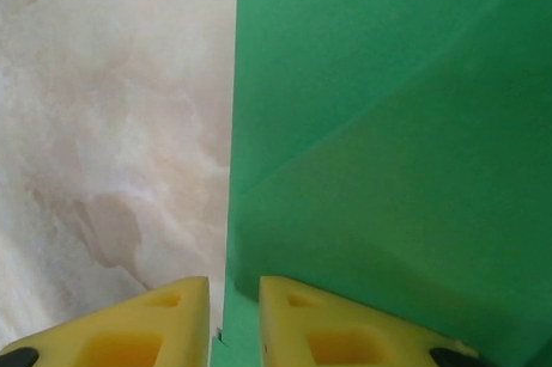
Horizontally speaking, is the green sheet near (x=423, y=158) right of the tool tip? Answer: yep
